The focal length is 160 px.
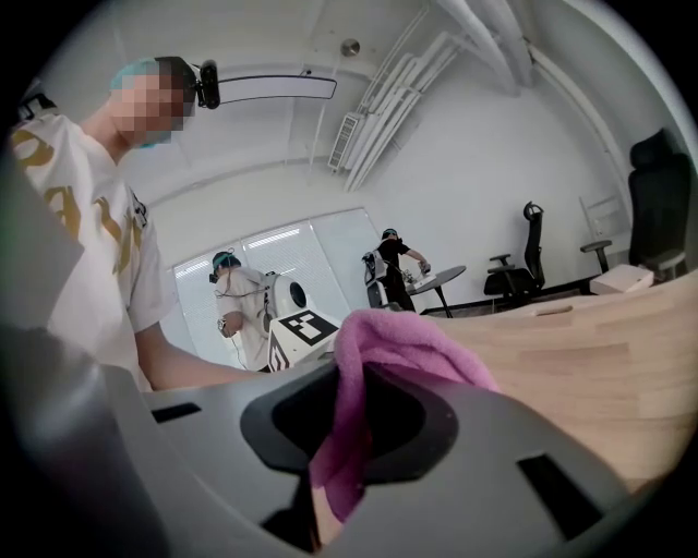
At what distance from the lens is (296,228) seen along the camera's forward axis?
8.030 ft

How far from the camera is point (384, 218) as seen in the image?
289.7 centimetres

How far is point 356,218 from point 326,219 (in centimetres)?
54.9

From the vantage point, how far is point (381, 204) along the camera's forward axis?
2.837 metres

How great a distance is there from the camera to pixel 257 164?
217.3 cm

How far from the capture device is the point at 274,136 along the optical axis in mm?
1845

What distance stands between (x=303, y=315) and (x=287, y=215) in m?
2.662

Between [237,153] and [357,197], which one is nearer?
[237,153]

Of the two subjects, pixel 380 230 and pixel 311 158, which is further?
pixel 380 230

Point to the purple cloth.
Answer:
[382,359]

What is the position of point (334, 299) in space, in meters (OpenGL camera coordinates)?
(-0.271, -0.292, -2.419)

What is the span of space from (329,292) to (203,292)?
182.8cm

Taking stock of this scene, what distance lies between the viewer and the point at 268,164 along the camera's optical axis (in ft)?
7.512

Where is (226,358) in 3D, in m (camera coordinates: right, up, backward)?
(-1.678, -1.045, -1.752)

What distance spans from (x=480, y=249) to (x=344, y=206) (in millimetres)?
2252

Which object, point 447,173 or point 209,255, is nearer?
point 447,173

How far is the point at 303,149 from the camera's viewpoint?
2326mm

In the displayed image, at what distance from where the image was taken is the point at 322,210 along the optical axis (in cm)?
265.4
